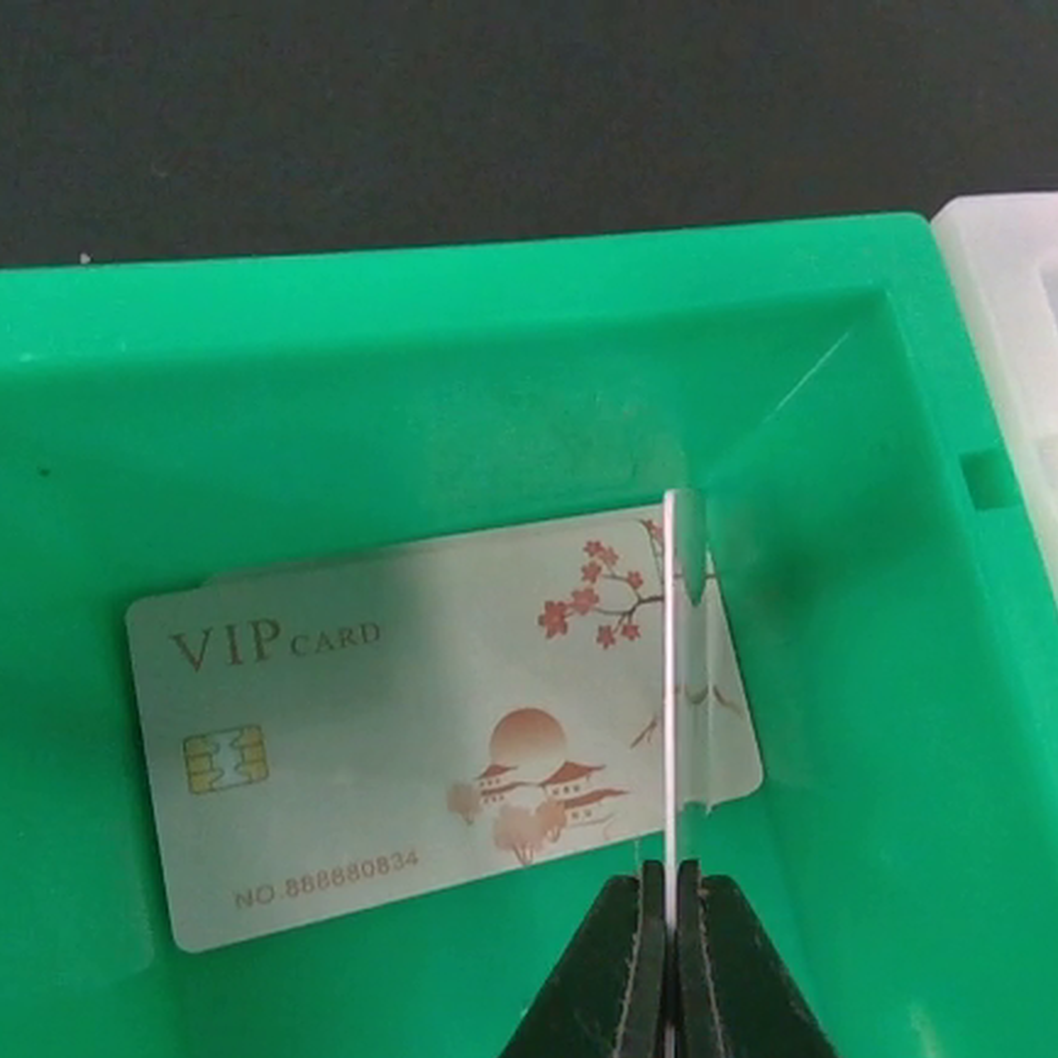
Q: How wide do my fingers need to spread to hold the white credit card at (404, 722)? Answer in a sentence.
A: That'd be about 5.5 cm.
